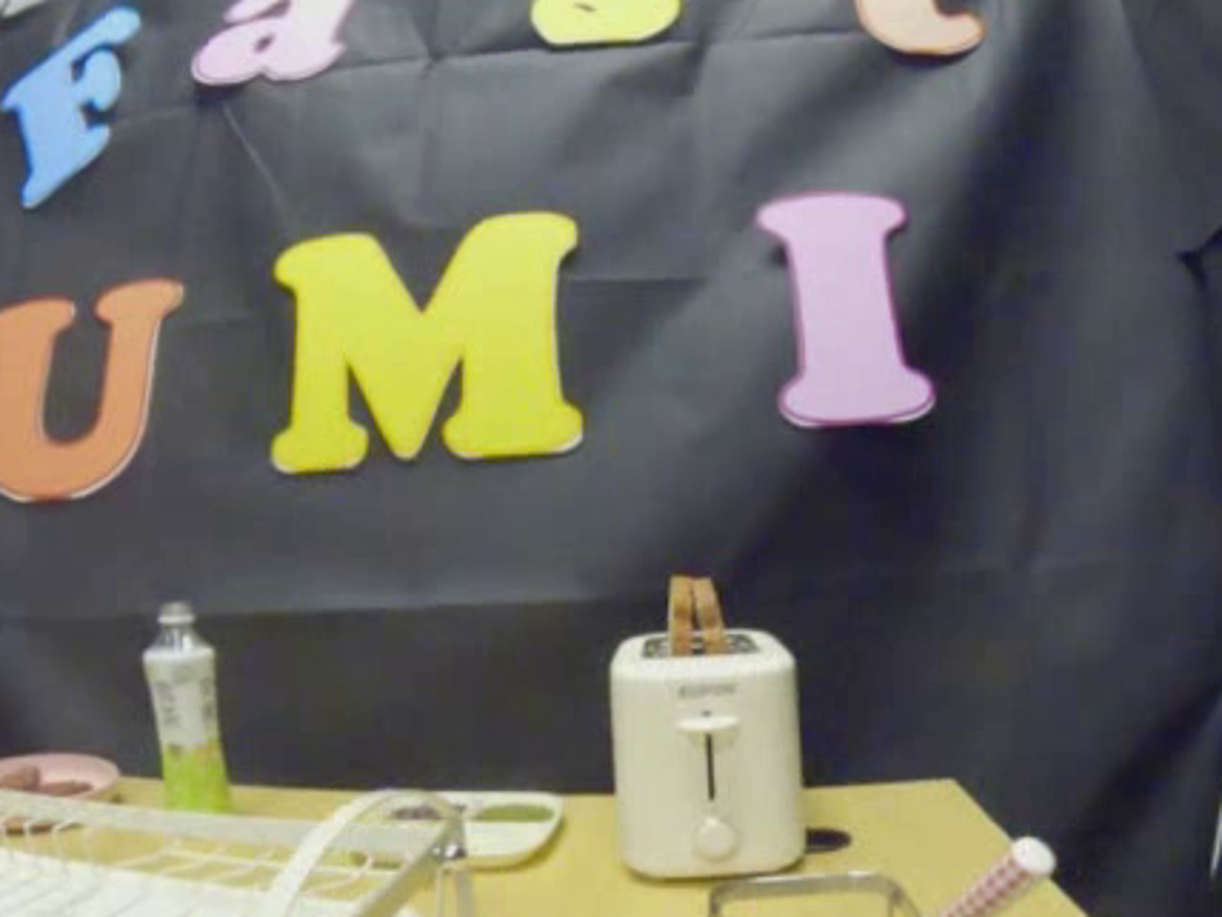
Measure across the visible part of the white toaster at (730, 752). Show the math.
Real span ~ 11.0 cm
Endpoints: (615, 759), (798, 748)
Apparent span = sqrt((798 - 615)**2 + (759 - 748)**2) = 183 px
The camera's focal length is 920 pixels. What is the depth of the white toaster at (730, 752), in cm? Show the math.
Depth = focal length * real span / apparent span = 920 * 11.0 / 183 = 55.3 cm
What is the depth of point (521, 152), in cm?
86.2
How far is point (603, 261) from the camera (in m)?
0.872
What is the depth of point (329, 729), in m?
0.860
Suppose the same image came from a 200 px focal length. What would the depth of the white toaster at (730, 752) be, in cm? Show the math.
Depth = focal length * real span / apparent span = 200 * 11.0 / 183 = 12.0 cm
